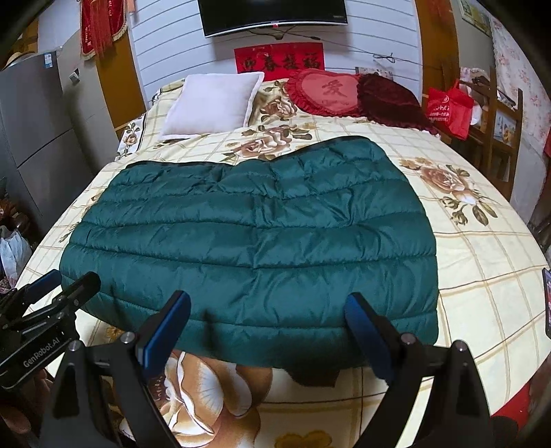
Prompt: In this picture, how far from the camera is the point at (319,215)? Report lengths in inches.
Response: around 7.3 in

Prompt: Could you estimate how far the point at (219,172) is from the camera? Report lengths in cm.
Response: around 26.3 cm

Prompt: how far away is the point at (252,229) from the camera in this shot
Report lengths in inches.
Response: around 7.0 in

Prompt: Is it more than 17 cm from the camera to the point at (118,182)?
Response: yes

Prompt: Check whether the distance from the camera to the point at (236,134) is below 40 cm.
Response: no

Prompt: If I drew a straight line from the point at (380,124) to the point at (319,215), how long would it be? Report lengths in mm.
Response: around 909 mm

